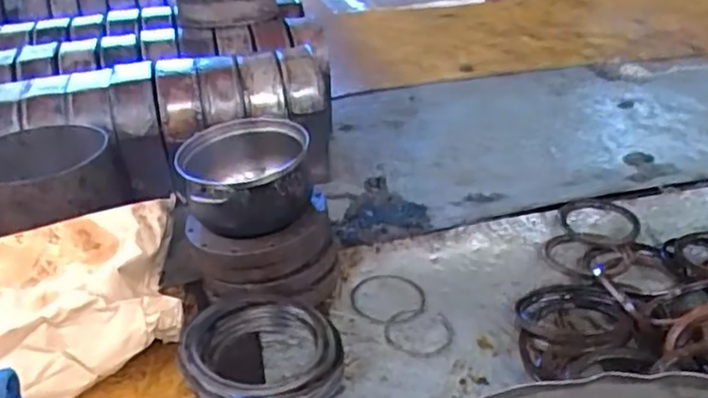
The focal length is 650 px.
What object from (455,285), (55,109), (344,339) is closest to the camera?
(344,339)

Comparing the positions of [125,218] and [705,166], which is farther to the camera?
[705,166]

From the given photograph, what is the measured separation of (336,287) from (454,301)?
20.6 cm

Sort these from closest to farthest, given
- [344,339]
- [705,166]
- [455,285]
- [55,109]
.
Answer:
[344,339], [455,285], [55,109], [705,166]

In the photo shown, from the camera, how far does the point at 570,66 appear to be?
7.522ft

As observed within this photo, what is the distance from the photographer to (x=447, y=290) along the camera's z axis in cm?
113.9

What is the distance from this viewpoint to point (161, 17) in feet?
6.53

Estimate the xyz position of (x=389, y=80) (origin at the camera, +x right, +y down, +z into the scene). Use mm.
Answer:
(124, -413, 2280)

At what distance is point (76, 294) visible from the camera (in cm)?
93.5

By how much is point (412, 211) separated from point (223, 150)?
0.41 meters

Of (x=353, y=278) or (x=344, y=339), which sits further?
(x=353, y=278)

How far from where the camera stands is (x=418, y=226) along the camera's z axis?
128.2 centimetres

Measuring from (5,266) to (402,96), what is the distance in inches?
47.94

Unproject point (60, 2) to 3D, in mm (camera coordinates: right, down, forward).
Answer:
(-1077, -724, 2402)

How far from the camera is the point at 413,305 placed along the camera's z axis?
108.5 centimetres

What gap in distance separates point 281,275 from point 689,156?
4.049 ft

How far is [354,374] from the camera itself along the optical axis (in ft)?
3.17

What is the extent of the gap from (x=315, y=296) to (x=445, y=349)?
8.89 inches

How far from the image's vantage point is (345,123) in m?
1.82

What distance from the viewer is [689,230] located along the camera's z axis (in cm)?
132.6

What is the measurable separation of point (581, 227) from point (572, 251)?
7.3 centimetres

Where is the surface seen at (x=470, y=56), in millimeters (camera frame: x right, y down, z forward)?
(416, -509, 2331)

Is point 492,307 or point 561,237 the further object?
point 561,237
